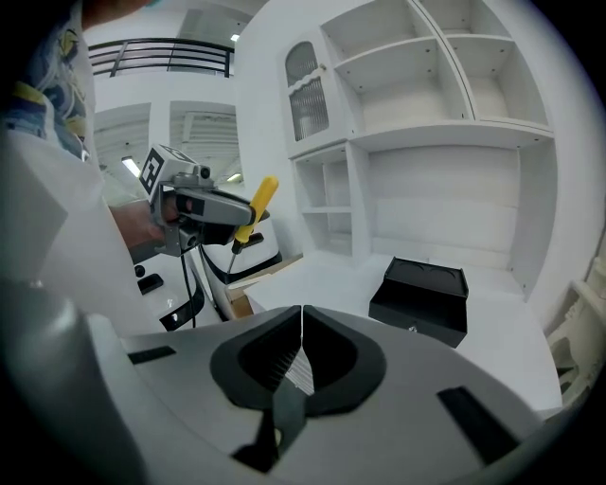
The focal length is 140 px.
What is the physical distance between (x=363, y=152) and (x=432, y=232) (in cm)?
46.6

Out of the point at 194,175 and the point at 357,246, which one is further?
the point at 357,246

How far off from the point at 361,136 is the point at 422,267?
18.89 inches

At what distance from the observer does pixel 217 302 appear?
1.103 meters

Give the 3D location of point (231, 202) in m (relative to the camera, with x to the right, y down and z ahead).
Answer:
(-0.083, -0.043, 0.151)

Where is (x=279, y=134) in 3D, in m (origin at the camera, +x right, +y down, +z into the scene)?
(-0.187, -0.801, 0.934)

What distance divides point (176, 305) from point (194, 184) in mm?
742

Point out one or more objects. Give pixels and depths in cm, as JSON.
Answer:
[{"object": "screwdriver", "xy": [258, 209], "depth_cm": 16.4}]

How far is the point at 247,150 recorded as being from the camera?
1306 millimetres

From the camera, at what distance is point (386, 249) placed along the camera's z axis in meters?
0.675

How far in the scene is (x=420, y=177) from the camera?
0.487 metres

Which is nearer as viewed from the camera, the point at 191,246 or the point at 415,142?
the point at 191,246

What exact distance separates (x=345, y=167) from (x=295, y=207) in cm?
46.8

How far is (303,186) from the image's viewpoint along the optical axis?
0.677 meters

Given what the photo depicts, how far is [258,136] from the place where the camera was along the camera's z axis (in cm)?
112.3

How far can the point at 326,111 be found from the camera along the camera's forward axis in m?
0.441

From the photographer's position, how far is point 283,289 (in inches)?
20.19

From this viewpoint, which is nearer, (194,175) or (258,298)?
(194,175)
